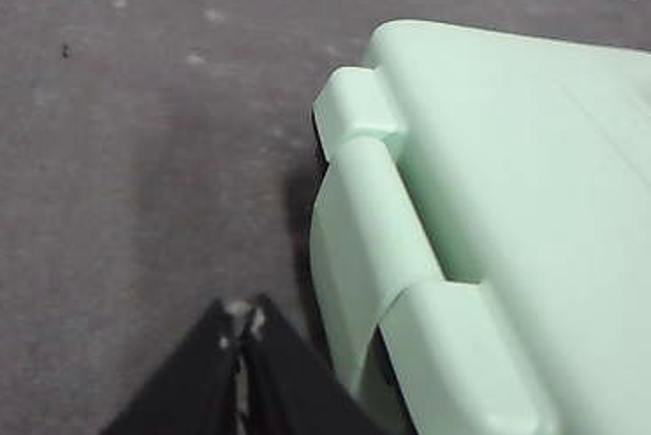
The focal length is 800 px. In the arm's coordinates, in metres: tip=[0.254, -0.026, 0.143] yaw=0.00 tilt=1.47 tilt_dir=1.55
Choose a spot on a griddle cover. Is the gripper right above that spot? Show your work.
Griddle cover: at (546, 254)
Where the gripper would land: below the picture
Error right in the picture ≈ 0.089 m
Error up in the picture ≈ 0.073 m
Picture right, in the arm's axes = (cos(yaw), sin(yaw)) = (cos(0.00), sin(0.00)) = (1.000, 0.000)
Picture up, in the arm's axes = (-sin(yaw), cos(yaw)) = (0.000, 1.000)
Move = error right × picture right + error up × picture up = 0.089 × (1.000, 0.000) + 0.073 × (0.000, 1.000) = (0.089, 0.073) m
Goal = tip + move = (0.254, -0.026) + (0.089, 0.073) = (0.343, 0.047) m
Distance to move = √(0.089² + 0.073²) = 0.115 m
Lined up (within 0.02 m)? 0.115 ≥ 0.02, so no
